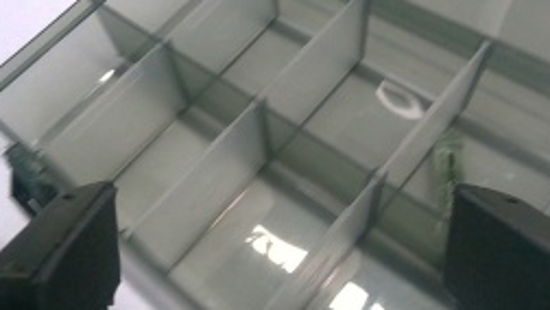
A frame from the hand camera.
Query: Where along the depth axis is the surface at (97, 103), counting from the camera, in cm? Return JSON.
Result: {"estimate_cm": 17.1}
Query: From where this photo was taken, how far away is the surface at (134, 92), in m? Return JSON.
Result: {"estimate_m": 0.183}
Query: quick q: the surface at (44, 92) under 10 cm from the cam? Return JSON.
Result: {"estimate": false}
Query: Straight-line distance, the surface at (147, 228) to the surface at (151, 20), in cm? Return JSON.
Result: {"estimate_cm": 12.8}
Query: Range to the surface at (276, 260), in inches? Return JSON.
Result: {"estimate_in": 6.9}
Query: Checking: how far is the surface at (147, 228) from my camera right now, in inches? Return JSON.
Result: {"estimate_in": 5.8}
